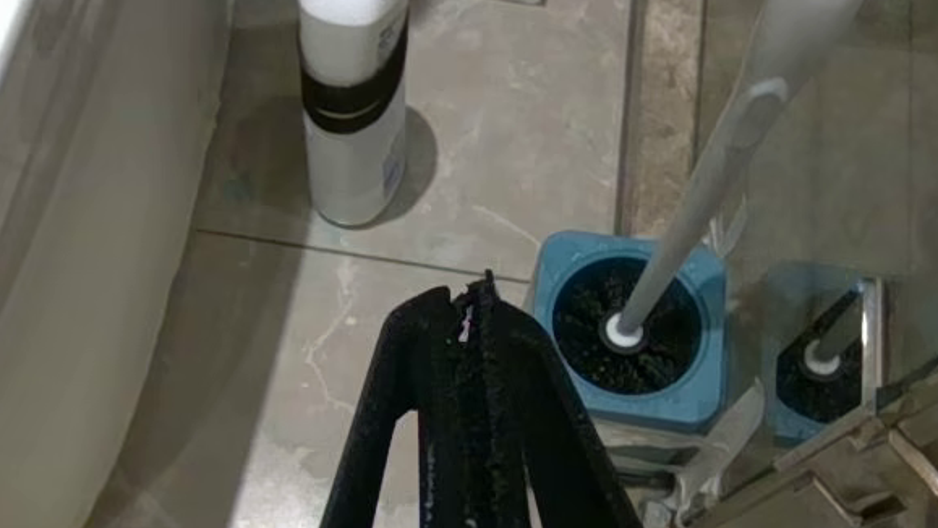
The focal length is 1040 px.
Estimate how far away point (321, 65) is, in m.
0.577
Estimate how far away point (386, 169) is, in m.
0.692
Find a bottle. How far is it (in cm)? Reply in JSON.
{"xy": [355, 49], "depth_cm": 56.7}
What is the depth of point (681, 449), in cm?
58.4
